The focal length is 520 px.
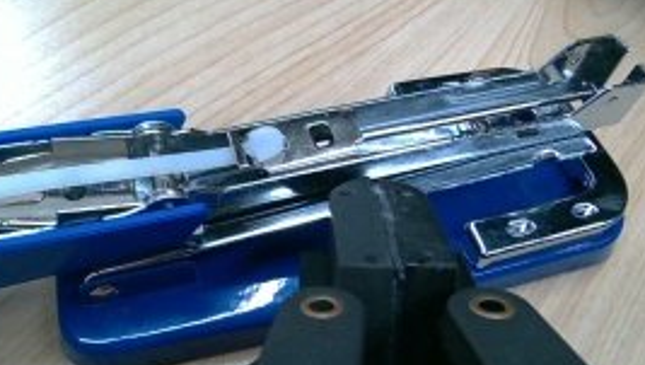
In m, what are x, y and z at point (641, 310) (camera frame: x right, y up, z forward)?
(0.077, -0.031, 0.124)

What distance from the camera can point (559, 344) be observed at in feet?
0.205

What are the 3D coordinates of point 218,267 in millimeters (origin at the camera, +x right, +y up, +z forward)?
(-20, -17, 102)

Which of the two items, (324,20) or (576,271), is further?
(324,20)

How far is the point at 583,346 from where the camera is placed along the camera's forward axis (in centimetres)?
11.6

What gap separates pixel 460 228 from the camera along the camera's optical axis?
118mm

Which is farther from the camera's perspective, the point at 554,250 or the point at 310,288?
the point at 554,250

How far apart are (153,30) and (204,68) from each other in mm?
24

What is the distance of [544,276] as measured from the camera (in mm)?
125

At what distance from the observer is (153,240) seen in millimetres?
90

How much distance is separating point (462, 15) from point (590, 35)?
47 mm

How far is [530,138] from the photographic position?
0.390 feet

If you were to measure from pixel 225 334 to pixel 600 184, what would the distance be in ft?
0.308

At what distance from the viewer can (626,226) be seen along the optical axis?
139mm

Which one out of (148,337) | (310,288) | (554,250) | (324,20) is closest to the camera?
(310,288)

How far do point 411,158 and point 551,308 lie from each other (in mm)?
52

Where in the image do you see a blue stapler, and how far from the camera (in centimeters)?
(250, 293), 10.2 centimeters

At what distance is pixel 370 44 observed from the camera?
6.82 inches
